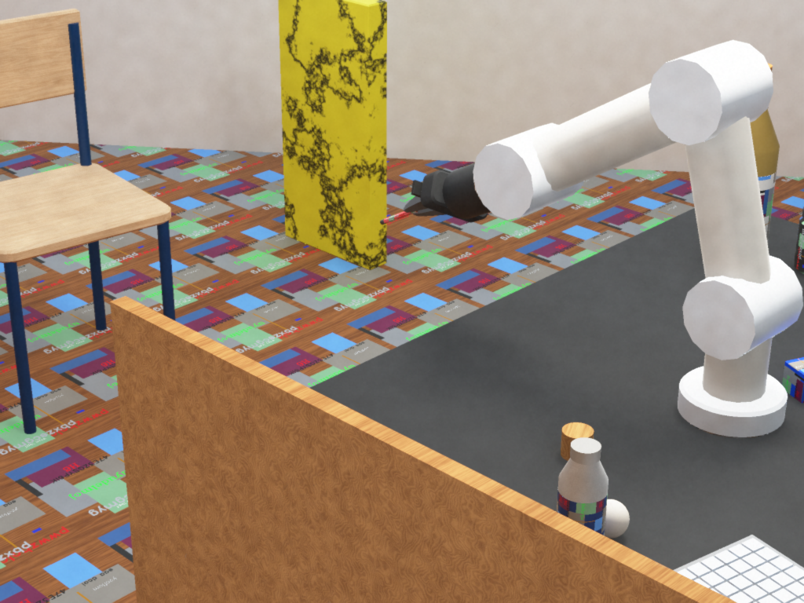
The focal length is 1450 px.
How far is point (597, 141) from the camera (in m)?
1.683
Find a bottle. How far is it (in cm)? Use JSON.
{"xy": [584, 486], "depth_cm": 142.1}
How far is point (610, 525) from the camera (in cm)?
148.2
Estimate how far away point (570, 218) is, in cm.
454.9
